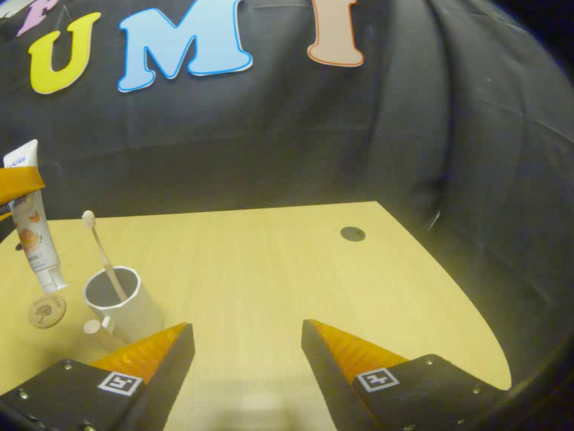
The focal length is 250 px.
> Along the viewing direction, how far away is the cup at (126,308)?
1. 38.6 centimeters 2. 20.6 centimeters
2
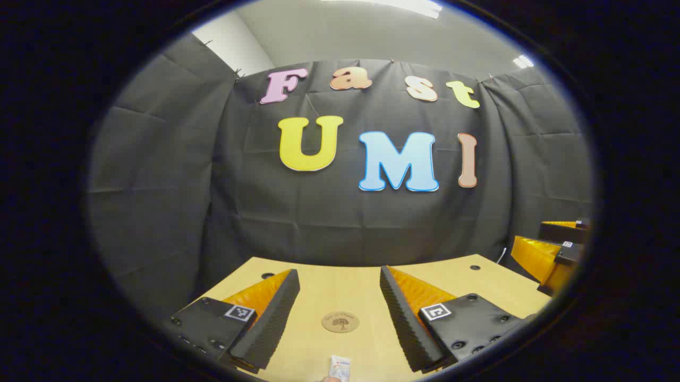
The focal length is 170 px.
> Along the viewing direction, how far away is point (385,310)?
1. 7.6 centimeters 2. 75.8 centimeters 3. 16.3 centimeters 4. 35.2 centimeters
4
